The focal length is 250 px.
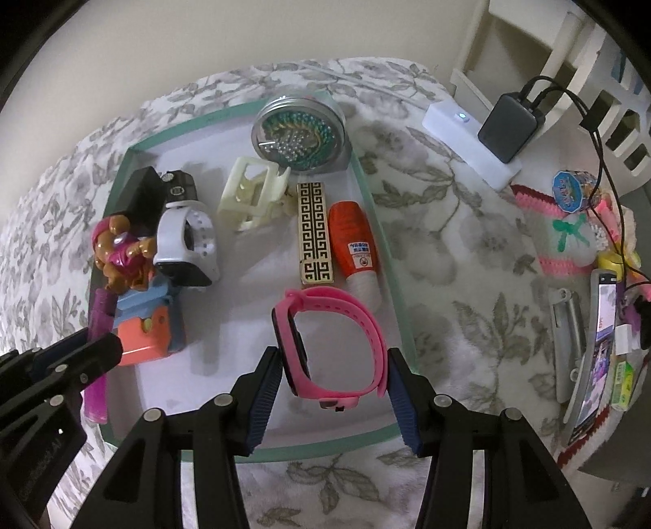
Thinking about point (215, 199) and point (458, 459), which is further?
point (215, 199)

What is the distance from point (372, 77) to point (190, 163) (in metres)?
0.264

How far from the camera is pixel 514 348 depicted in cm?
15.7

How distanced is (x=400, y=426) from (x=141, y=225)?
0.217 meters

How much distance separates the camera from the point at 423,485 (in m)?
0.128

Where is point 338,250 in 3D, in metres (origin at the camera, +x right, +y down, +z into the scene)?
(0.005, -0.023, 0.156)

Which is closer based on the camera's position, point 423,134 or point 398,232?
point 398,232

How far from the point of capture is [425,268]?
174mm

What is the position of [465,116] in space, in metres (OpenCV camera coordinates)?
(0.145, -0.181, 0.192)

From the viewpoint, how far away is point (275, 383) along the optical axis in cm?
10.4

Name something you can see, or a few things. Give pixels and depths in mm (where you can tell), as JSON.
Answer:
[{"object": "round tin", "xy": [299, 134], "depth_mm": 153}, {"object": "patterned gold lighter", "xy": [315, 232], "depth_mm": 161}, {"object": "cream clip", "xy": [250, 195], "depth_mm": 159}, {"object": "white watch", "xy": [183, 244], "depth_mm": 119}, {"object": "green-rimmed tray", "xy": [383, 228]}, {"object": "pink wristband", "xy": [330, 350], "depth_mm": 155}]

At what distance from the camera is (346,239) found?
15.5 centimetres

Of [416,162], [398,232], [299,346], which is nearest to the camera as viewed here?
[299,346]

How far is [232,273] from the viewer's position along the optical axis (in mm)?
167

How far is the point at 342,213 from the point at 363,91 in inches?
8.32

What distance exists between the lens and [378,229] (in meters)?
0.155

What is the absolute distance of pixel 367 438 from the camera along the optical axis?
121 millimetres

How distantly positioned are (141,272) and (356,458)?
7.44 inches
